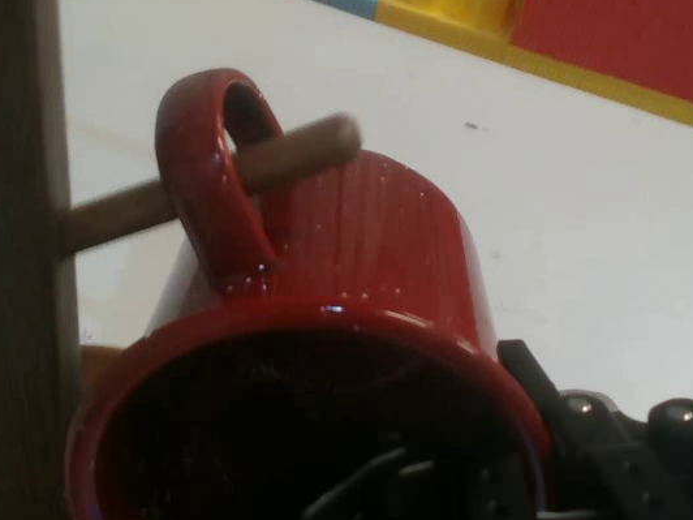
[INFO] depth of the wooden peg near 254,170: 15 cm
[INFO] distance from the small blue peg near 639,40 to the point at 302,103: can't see any small blue peg
[INFO] the point at 681,304/the point at 397,4 farther from lens: the point at 397,4
